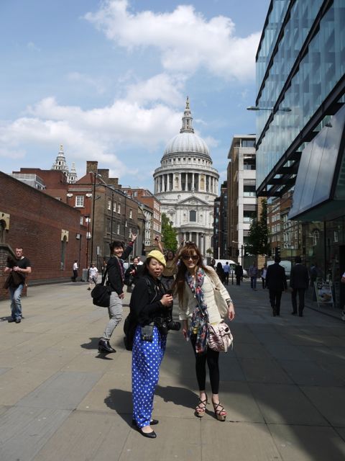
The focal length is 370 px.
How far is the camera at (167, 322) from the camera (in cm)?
329.0
